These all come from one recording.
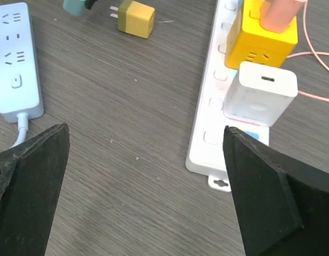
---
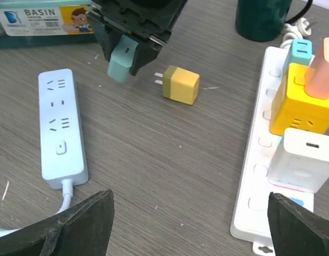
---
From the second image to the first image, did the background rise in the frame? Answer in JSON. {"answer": "yes"}
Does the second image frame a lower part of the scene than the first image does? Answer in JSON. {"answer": "no"}
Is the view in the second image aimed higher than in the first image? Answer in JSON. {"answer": "yes"}
